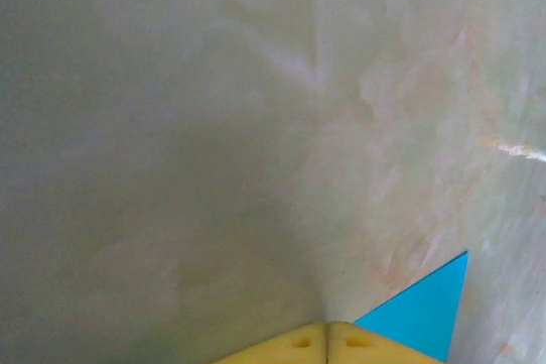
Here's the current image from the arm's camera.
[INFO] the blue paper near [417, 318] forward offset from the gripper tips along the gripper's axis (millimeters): 27
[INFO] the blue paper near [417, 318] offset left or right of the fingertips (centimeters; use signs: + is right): +3.0
